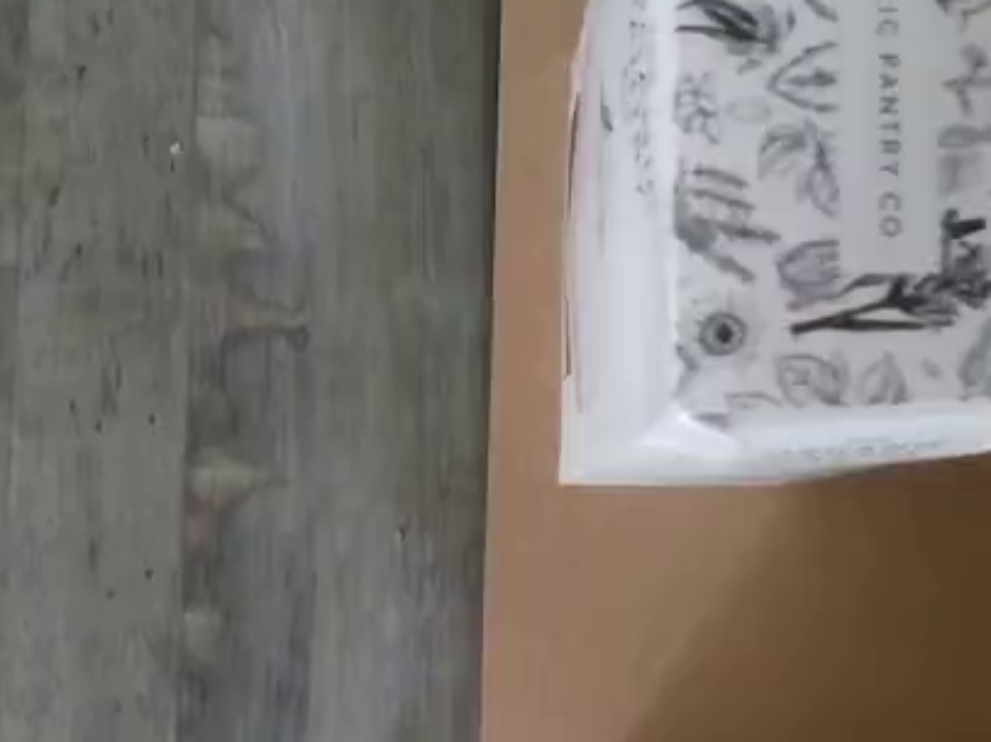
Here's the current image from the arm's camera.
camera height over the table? about 0.399 metres
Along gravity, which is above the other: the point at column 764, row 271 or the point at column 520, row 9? the point at column 764, row 271
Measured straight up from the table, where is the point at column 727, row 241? about 0.183 metres
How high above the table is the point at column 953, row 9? about 0.186 metres
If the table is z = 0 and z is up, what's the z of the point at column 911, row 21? about 0.186 metres
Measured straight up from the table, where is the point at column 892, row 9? about 0.185 metres
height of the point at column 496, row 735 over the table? about 0.000 metres
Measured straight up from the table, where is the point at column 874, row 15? about 0.185 metres
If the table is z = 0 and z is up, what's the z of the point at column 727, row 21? about 0.183 metres
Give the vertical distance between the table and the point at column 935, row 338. about 0.187 metres
